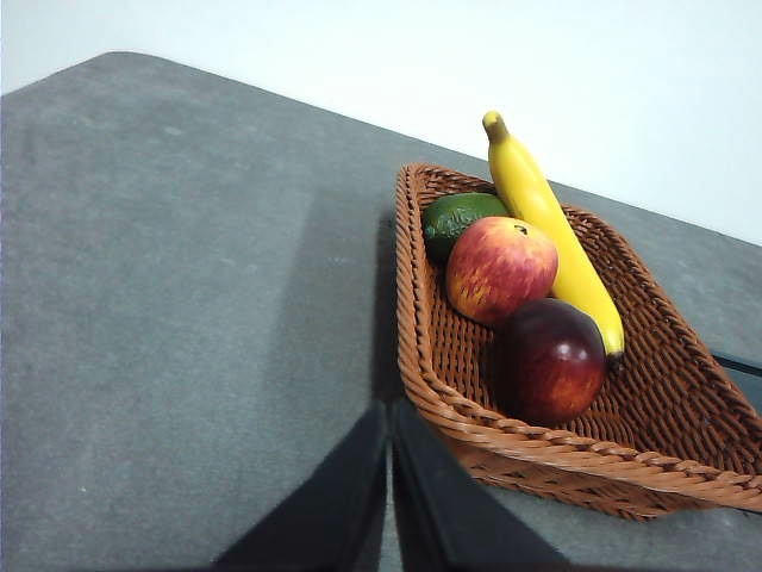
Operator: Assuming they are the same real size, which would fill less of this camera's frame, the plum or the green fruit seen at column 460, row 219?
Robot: the green fruit
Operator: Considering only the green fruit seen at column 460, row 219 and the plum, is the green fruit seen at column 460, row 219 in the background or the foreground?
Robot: the background
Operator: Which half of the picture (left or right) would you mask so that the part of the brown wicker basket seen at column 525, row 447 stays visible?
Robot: left
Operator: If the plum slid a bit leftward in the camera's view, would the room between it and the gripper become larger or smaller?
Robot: smaller
